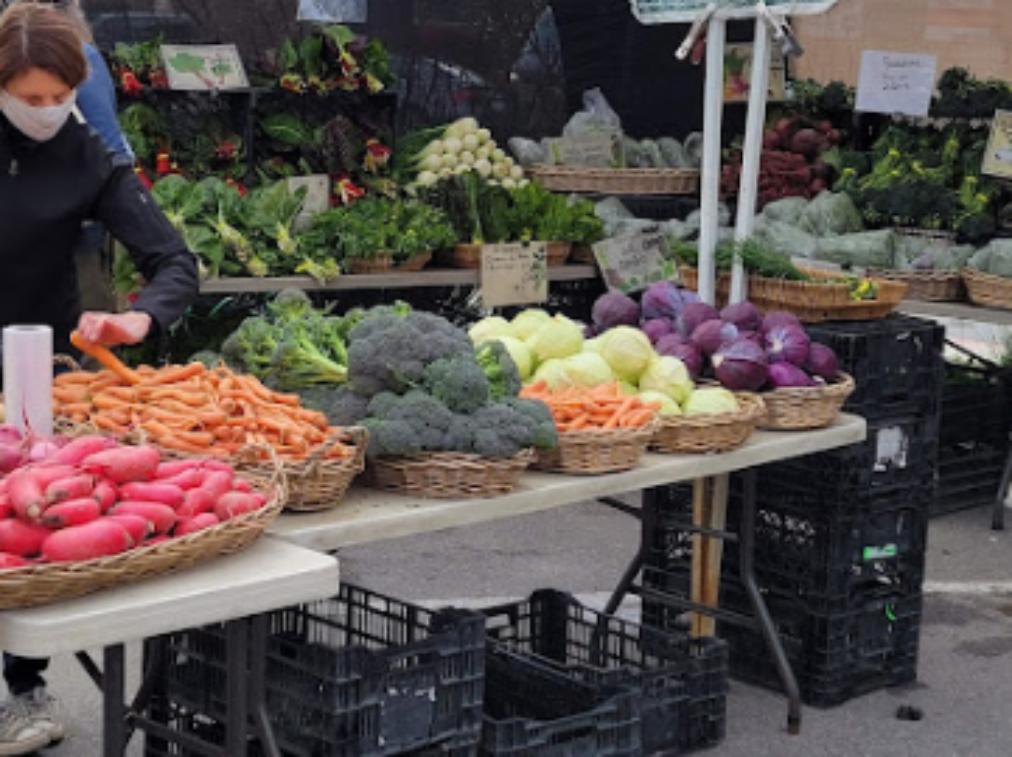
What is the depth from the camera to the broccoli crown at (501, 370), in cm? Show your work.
Edge pixels: (488, 341), (510, 398)
Actual span across the view ≈ 15.1 cm
Apparent span = sqrt((510 - 488)^2 + (398 - 341)^2) = 61 px
Focal length ≈ 1820 px
Depth = focal length * actual span / apparent span = 1820 * 15.1 / 61 = 450.5 cm
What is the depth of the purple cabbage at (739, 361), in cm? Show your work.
Edge pixels: (710, 363), (766, 363)
Actual span across the view ≈ 15.2 cm
Apparent span = 766 - 710 = 56 px
Depth = focal length * actual span / apparent span = 1820 * 15.2 / 56 = 494.0 cm
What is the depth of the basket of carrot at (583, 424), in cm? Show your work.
Edge pixels: (523, 396), (643, 397)
Actual span across the view ≈ 29.5 cm
Apparent span = sqrt((643 - 523)^2 + (397 - 396)^2) = 120 px
Depth = focal length * actual span / apparent span = 1820 * 29.5 / 120 = 447.4 cm
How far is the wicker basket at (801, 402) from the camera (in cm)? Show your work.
Edge pixels: (761, 417), (849, 397)
Actual span across the view ≈ 24.6 cm
Apparent span = sqrt((849 - 761)^2 + (417 - 397)^2) = 90 px
Depth = focal length * actual span / apparent span = 1820 * 24.6 / 90 = 497.5 cm
